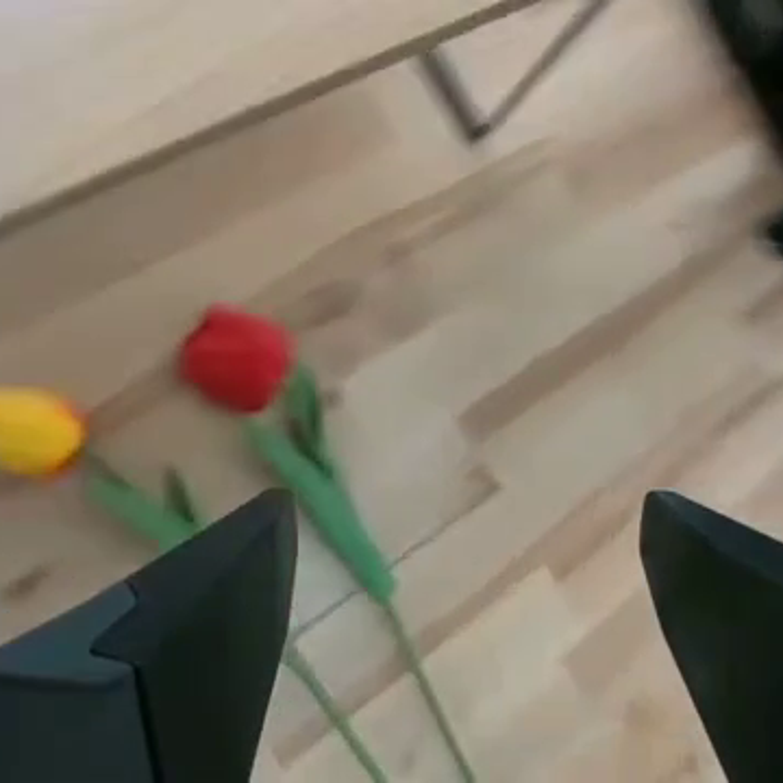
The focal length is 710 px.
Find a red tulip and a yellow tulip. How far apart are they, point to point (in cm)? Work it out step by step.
Red tulip: at (238, 355), depth ~ 32.7 cm
Yellow tulip: at (18, 427), depth ~ 27.7 cm
Offset in the image plane ~ 8.1 cm
Depth offset = 32.7 - 27.7 = 5.0 cm
Distance = sqrt(offset in the image plane**2 + depth offset**2) = sqrt(8.1**2 + 5.0**2) = 9.5 cm
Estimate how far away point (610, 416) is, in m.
0.391
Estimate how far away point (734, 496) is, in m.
0.410
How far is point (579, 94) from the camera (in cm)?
41.9
